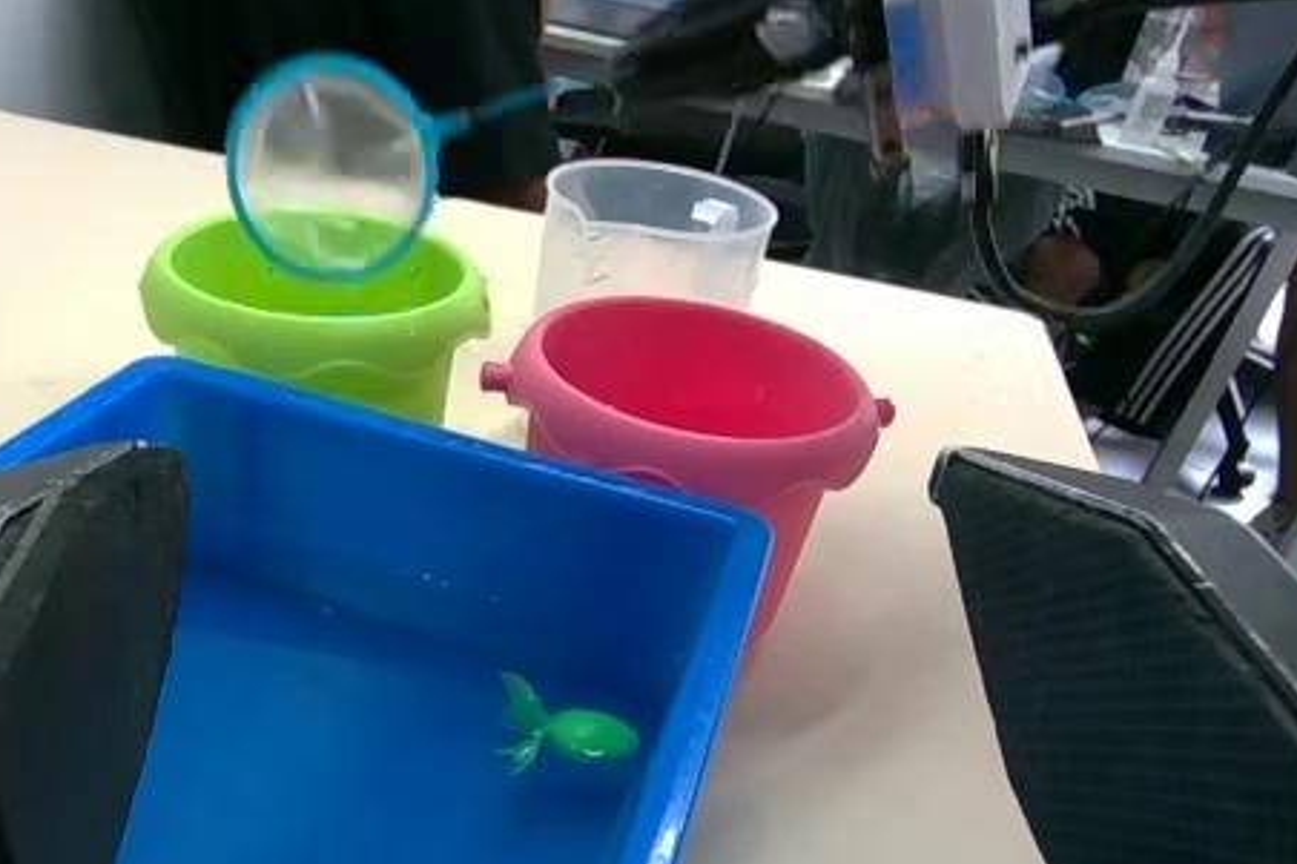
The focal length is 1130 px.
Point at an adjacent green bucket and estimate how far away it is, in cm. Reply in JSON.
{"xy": [371, 343], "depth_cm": 33.9}
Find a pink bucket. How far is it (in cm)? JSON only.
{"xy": [710, 400], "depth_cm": 38.0}
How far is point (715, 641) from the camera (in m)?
0.247
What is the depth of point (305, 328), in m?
0.334
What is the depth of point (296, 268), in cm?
37.3
